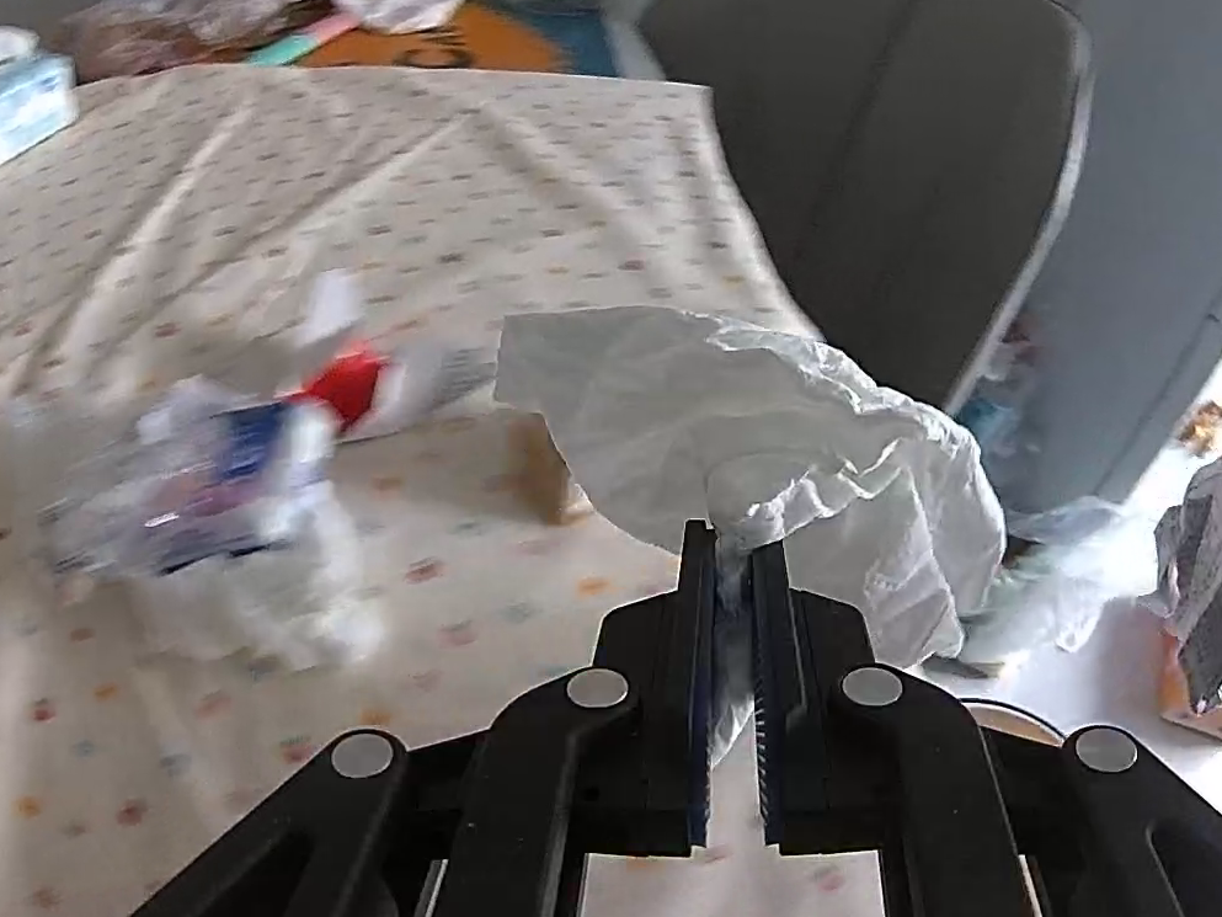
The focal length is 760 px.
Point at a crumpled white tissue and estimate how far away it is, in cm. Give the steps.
Position in the image: (763, 426)
Endpoints: (713, 525), (806, 337)
Span in the image = √((806 - 713)² + (525 - 337)²) = 210 px
True span ≈ 3.5 cm
Depth = focal length × true span / span in the image = 760 × 3.5 / 210 = 12.7 cm
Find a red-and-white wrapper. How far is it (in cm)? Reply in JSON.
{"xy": [369, 389], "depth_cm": 24.9}
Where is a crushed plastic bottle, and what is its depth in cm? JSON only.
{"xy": [222, 500], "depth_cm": 16.8}
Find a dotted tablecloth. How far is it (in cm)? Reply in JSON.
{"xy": [234, 204], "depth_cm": 34.3}
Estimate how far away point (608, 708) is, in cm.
7.5
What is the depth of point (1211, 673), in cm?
14.9
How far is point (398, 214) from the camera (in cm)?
36.6
